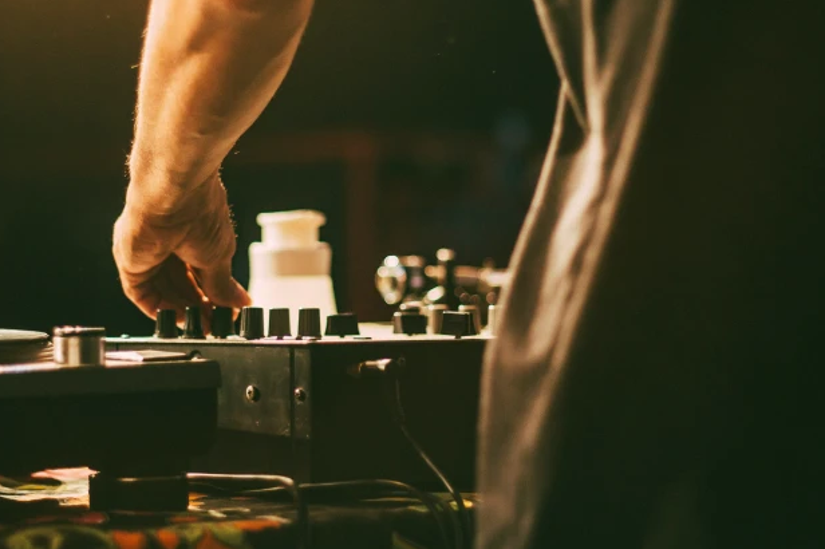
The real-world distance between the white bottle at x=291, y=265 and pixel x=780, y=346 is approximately 79.3 centimeters.
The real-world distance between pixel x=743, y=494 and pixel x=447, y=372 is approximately 34.8 centimeters.
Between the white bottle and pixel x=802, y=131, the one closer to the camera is pixel x=802, y=131.
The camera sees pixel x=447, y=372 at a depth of 107.9 centimeters.
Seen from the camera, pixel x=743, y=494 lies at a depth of 75.0 centimeters.
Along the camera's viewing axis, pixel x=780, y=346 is 75.5 centimeters out.
